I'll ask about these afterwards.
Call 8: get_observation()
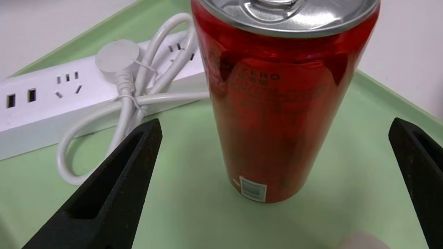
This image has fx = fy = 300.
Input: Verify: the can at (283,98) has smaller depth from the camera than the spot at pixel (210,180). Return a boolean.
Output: true
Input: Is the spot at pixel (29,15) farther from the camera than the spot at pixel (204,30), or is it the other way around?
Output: the spot at pixel (29,15)
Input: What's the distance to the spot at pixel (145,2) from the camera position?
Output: 31.2 centimeters
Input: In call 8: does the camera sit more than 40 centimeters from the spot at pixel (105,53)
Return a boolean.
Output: false
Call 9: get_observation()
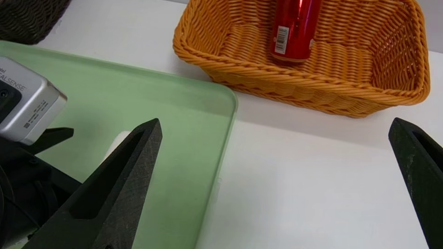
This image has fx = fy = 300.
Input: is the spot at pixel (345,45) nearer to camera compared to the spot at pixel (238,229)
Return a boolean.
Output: false
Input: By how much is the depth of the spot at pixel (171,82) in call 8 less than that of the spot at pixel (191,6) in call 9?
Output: 16.8 centimeters
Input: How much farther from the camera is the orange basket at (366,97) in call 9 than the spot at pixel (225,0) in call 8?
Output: 22.9 centimeters
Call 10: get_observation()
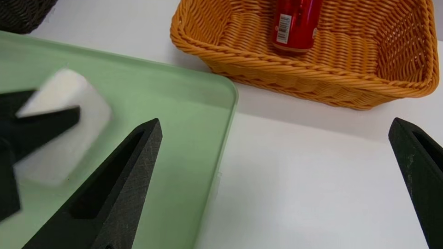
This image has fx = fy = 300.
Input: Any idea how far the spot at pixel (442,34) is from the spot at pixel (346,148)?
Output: 26.7 centimeters
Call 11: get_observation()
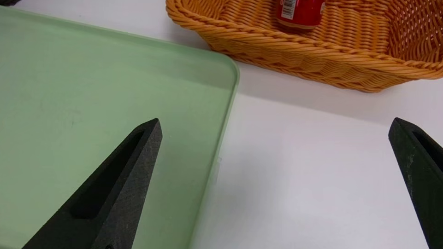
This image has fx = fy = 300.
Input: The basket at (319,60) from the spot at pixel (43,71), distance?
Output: 32.2 centimeters
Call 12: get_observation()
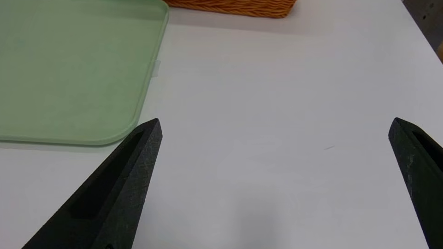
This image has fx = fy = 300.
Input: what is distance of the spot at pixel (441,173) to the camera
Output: 8.1 centimeters
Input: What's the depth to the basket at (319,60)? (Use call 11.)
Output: 30.8 centimeters
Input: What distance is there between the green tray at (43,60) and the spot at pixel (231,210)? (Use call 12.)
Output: 28.2 centimeters
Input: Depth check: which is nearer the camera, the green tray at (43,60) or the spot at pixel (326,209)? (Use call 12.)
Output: the spot at pixel (326,209)
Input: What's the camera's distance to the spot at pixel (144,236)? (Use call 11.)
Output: 28.7 centimeters
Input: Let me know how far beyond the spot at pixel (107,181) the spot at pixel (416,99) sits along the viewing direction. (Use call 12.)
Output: 26.9 centimeters
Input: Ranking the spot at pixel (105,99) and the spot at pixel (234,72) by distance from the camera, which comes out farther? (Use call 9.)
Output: the spot at pixel (105,99)
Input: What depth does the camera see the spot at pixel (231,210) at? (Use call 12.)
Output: 25.2 centimeters
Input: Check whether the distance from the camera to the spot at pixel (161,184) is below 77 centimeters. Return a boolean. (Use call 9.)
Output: true
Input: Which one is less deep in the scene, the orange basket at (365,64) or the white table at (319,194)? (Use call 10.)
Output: the white table
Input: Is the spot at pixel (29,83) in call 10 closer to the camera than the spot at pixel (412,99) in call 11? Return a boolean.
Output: false
